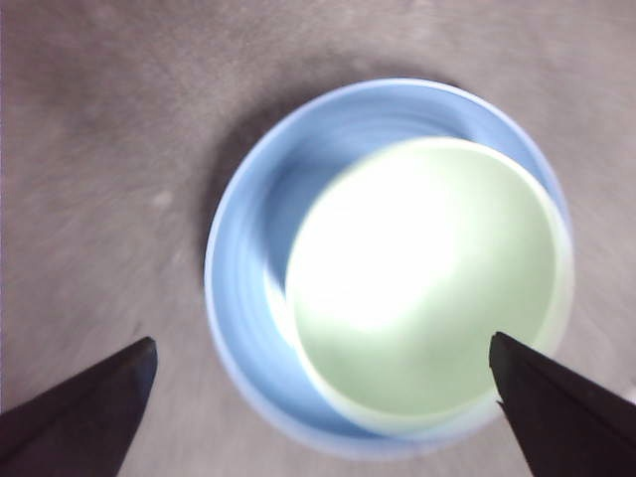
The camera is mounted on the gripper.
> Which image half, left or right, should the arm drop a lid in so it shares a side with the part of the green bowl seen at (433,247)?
Right.
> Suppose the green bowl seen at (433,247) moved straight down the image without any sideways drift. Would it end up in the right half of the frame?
Yes.
